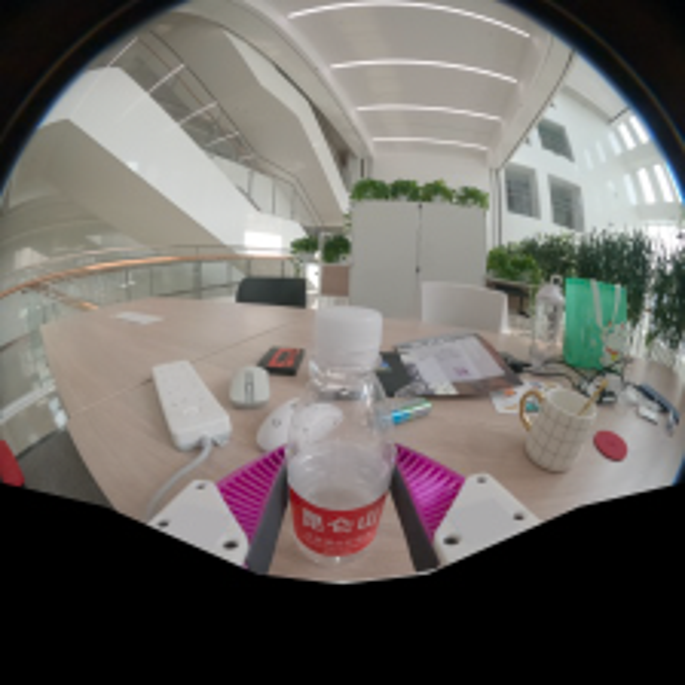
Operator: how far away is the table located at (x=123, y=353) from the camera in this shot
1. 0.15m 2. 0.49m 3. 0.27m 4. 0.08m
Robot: 2
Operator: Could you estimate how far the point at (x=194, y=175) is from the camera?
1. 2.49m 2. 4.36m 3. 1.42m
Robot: 1
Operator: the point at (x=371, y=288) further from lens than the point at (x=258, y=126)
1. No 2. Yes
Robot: 1
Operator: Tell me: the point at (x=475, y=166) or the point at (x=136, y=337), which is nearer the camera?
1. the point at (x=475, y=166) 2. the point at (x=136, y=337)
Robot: 2
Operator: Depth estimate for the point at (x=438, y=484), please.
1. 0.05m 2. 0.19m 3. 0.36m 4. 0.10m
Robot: 4
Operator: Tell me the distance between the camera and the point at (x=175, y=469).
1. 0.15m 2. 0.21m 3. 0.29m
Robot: 2
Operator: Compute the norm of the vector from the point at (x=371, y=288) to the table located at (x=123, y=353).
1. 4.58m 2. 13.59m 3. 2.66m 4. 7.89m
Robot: 3
